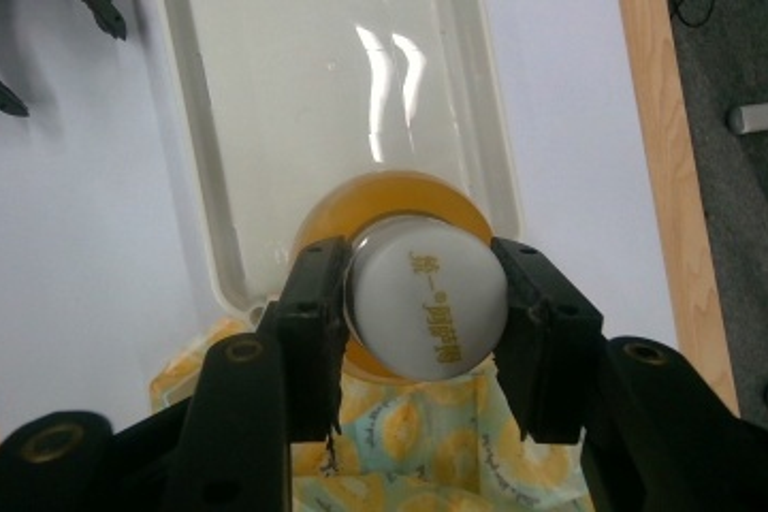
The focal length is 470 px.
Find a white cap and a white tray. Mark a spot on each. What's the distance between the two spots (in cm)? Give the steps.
White cap: pixel (425, 310), depth ≈ 8.8 cm
White tray: pixel (342, 88), depth ≈ 32.3 cm
Offset in the image plane ≈ 13.0 cm
Depth offset = 32.3 − 8.8 = 23.5 cm
Distance = √(offset in the image plane² + depth offset²) = √(13.0² + 23.5²) = 26.9 cm
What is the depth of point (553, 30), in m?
0.363
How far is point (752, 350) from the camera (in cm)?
116.9
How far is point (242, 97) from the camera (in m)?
0.307
